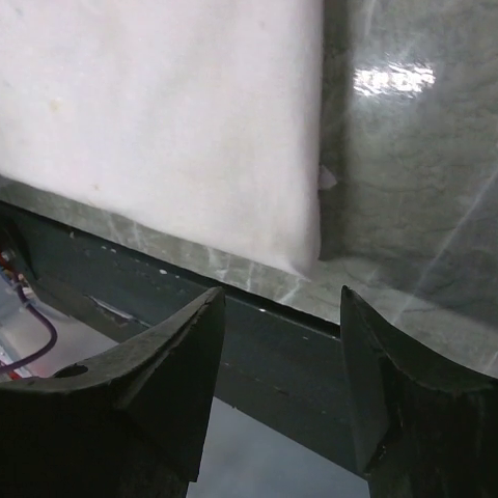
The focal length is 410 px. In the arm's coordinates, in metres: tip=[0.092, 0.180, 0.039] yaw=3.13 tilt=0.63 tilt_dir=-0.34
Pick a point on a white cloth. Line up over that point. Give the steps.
White cloth: at (166, 114)
Going straight down, the gripper lands at: (304, 274)
Offset right in the picture ≈ -0.059 m
Offset up in the picture ≈ 0.052 m
Picture right, in the arm's axes = (cos(yaw), sin(yaw)) = (cos(3.13), sin(3.13)) = (-1.000, 0.012)
Picture up, in the arm's axes = (-sin(yaw), cos(yaw)) = (-0.012, -1.000)
Move = offset right × picture right + offset up × picture up = -0.059 × (-1.000, 0.012) + 0.052 × (-0.012, -1.000) = (0.058, -0.053) m
New position = tip + move = (0.092, 0.180) + (0.058, -0.053) = (0.150, 0.127) m
Distance to move = √(0.058² + (-0.053)²) = 0.079 m
Already lined up (within 0.02 m)? 0.079 ≥ 0.02, so no
